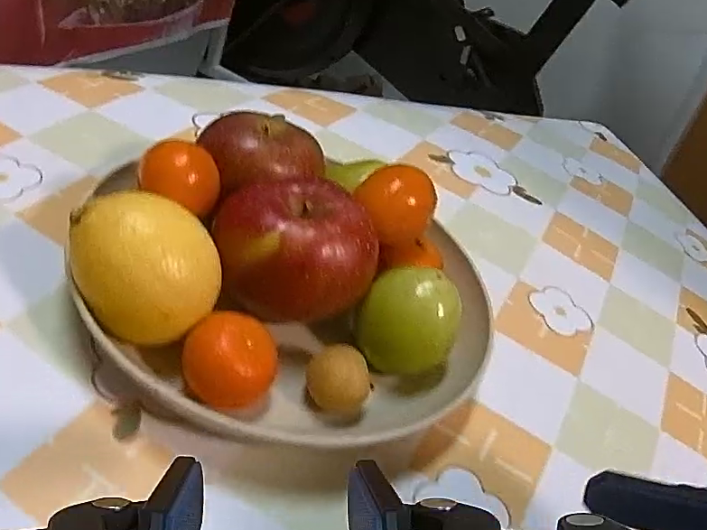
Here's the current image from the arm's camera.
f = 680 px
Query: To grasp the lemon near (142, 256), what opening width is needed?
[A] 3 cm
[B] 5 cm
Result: B
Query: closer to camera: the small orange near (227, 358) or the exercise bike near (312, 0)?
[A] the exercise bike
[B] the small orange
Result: B
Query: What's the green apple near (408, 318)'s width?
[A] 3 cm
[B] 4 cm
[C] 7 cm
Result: B
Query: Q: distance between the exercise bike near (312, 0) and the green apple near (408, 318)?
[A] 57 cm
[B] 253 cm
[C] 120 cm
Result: C
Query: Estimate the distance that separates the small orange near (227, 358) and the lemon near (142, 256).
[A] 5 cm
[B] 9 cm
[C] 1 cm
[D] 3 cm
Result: A
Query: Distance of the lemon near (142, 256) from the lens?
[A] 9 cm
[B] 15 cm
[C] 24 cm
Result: C
